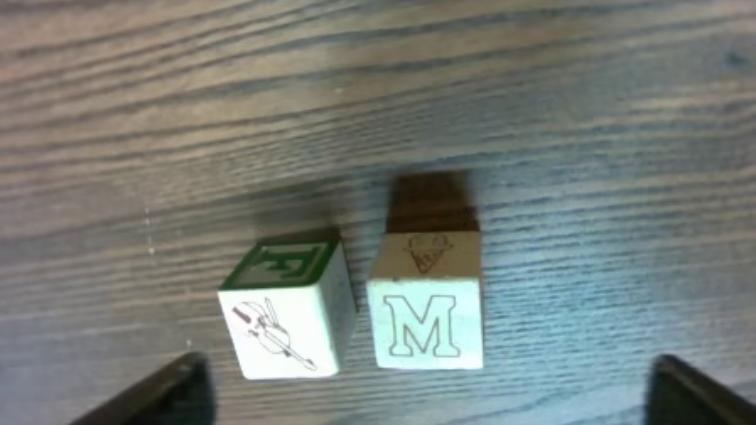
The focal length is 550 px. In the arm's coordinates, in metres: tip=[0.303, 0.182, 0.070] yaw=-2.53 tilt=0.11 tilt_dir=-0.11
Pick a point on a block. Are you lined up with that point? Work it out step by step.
Block: at (426, 275)
Where the gripper would land: (448, 208)
Error right in the image ≈ -0.004 m
Error up in the image ≈ -0.008 m
Image right, in the arm's axes = (cos(yaw), sin(yaw)) = (cos(-2.53), sin(-2.53)) = (-0.819, -0.574)
Image up, in the arm's axes = (-sin(yaw), cos(yaw)) = (0.574, -0.819)
Move = error right * image right + error up * image up = -0.004 * (-0.819, -0.574) + (-0.008) * (0.574, -0.819) = (-0.001, 0.009) m
Goal = tip + move = (0.303, 0.182) + (-0.001, 0.009) = (0.302, 0.191) m
Distance to move = sqrt((-0.001)^2 + 0.009^2) = 0.009 m
Lined up (within 0.02 m)? 0.009 < 0.02, so yes
